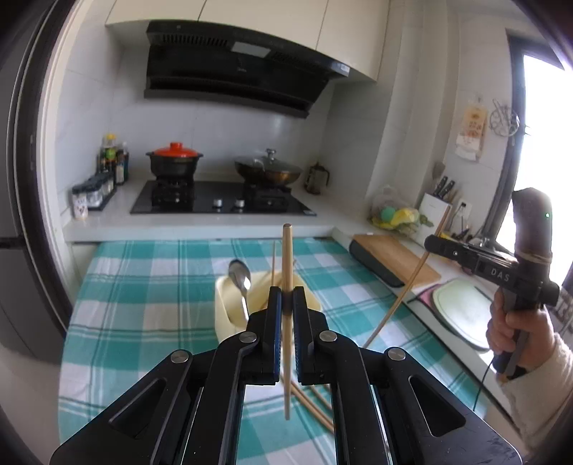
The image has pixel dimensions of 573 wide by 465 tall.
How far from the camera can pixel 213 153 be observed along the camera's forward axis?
109.8 centimetres

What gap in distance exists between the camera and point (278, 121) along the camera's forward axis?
3.759 feet

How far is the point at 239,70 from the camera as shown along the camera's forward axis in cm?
78.4

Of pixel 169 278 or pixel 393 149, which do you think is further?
pixel 393 149

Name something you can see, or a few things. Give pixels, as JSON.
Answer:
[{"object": "cream holder", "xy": [229, 308]}]

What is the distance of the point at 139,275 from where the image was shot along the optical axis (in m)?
0.47

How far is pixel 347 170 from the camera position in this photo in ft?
3.70

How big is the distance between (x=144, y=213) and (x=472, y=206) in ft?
4.57

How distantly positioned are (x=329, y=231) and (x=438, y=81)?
3.197 ft

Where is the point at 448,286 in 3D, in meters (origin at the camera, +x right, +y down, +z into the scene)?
(0.565, 0.172, 0.597)

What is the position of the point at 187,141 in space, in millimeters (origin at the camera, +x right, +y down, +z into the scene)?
(-507, -500, 1002)

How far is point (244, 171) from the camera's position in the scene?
90.1 cm

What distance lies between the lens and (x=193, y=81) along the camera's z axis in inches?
30.22

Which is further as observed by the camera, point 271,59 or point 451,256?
point 271,59

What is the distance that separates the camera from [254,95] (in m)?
0.94

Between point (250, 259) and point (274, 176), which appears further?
point (274, 176)

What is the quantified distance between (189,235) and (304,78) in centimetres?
90.9

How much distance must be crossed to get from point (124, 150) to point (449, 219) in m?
1.64
